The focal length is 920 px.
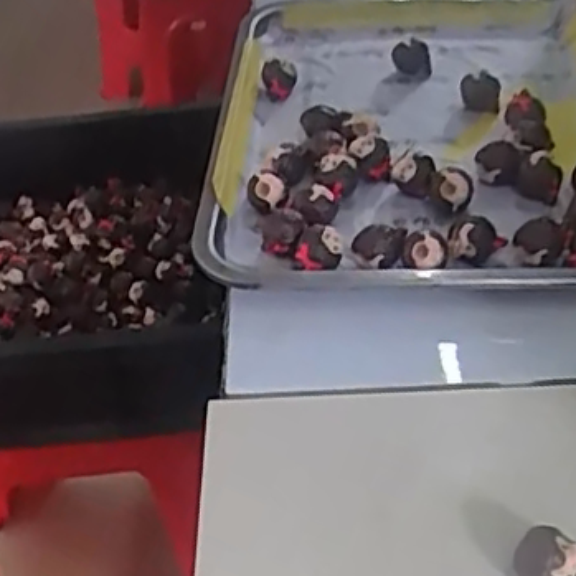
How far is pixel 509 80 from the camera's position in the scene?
2.295 ft

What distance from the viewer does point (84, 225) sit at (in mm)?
929

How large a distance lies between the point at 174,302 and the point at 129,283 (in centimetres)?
4.9

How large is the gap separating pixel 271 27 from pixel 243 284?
13.30 inches

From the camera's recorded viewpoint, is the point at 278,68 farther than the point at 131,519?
No

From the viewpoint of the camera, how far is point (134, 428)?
2.575 feet

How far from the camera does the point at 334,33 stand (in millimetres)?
738

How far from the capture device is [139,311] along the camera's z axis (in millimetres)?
874

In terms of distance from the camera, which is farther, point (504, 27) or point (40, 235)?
point (40, 235)

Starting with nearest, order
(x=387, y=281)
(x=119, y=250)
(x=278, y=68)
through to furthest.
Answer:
1. (x=387, y=281)
2. (x=278, y=68)
3. (x=119, y=250)

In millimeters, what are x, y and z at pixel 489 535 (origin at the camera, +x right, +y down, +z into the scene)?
(81, 99, 368)

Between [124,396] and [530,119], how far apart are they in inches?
15.37

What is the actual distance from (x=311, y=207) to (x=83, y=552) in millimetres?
984

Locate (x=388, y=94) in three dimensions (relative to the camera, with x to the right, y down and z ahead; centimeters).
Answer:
(7.1, -13.7, 67.1)

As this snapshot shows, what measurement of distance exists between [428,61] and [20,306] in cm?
43.3

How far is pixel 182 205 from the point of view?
103.8 centimetres

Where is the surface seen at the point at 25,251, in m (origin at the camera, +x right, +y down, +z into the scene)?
(-0.262, -0.036, 0.917)

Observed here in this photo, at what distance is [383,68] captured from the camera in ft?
2.223

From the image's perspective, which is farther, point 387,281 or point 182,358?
point 182,358

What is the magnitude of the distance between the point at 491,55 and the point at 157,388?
0.363 meters

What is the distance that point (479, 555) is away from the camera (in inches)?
14.28

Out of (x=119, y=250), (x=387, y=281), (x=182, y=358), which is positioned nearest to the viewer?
(x=387, y=281)

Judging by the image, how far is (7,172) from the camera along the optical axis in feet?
3.462
